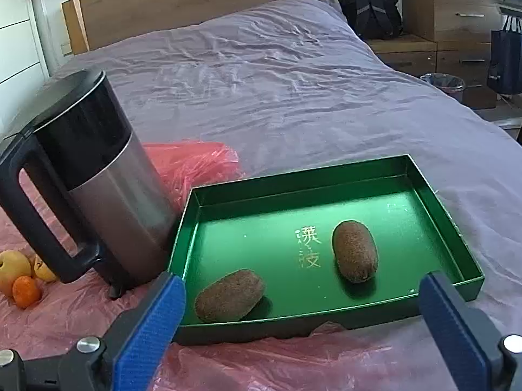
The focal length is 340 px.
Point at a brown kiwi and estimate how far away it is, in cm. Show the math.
Location: (355, 250)
Edge pixels: (335, 256), (375, 246)
Size in pixels = √((375 - 335)² + (256 - 246)²) = 41 px
Real size ≈ 4.0 cm
Distance = focal length · real size / size in pixels = 340 · 4.0 / 41 = 33.2 cm
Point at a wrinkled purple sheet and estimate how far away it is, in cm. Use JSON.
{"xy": [277, 81], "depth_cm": 84.9}
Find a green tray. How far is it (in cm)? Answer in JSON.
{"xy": [271, 226], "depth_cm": 40.3}
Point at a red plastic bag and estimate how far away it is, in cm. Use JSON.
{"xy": [313, 375], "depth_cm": 23.3}
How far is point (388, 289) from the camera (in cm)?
30.5
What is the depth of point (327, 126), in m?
0.593
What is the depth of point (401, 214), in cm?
38.7
